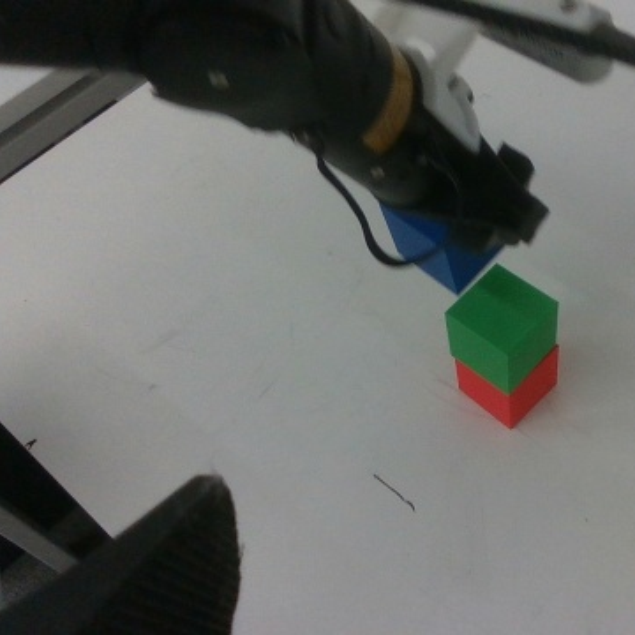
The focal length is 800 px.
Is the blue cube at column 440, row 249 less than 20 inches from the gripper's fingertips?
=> yep
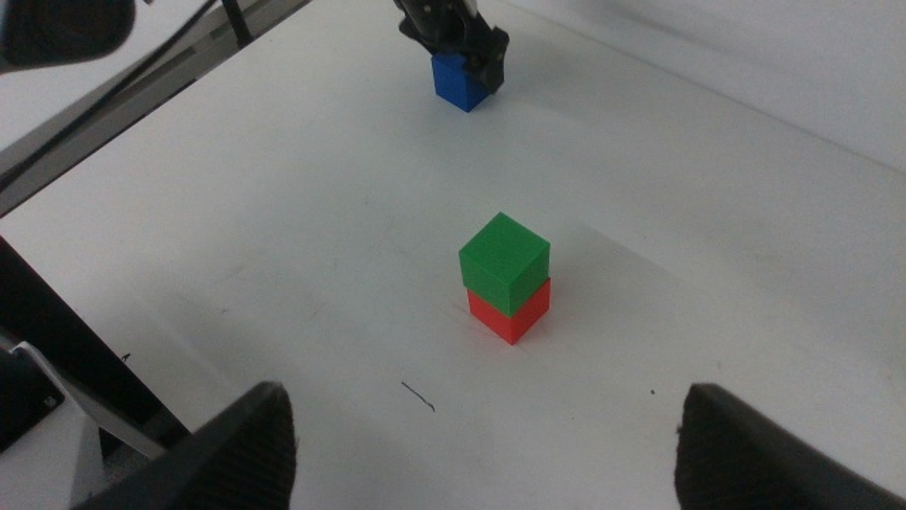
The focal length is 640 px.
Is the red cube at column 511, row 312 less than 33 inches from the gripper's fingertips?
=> yep
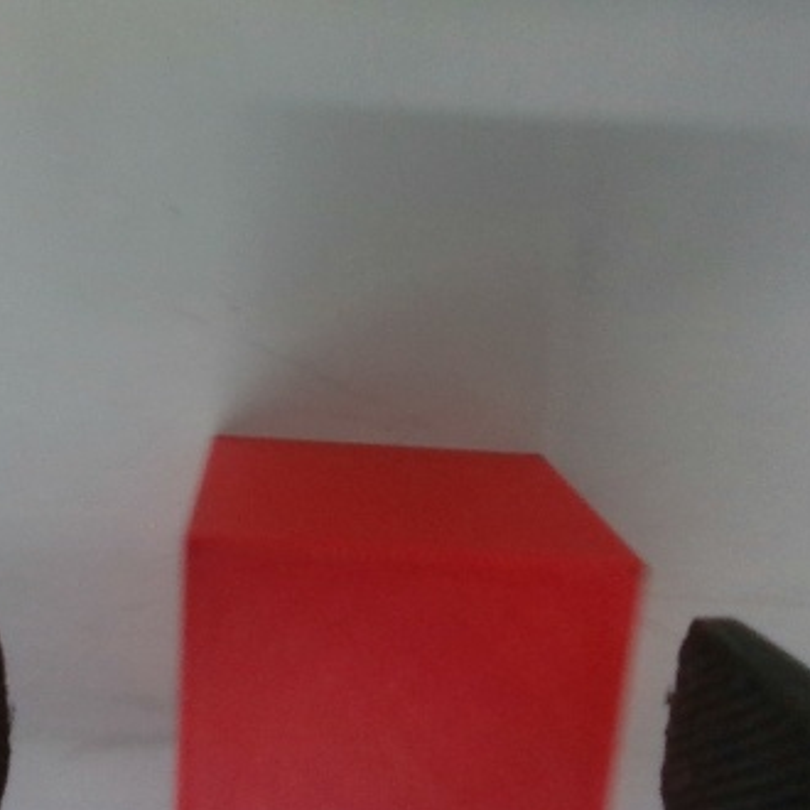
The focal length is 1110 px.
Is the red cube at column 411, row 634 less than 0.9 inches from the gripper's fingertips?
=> yep
